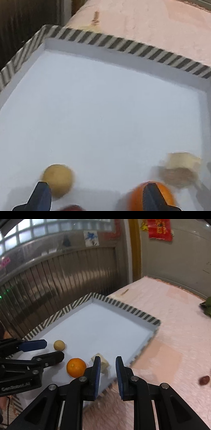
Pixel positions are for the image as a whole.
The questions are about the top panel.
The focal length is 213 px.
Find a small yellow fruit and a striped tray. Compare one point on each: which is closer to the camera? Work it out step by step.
Small yellow fruit: at (59, 176), depth: about 14.8 cm
Striped tray: at (133, 49), depth: about 23.5 cm
Compare the depths: 14.8 < 23.5
Closer to the camera: small yellow fruit
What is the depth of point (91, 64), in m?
0.250
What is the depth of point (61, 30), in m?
0.236
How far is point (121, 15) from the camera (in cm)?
35.7
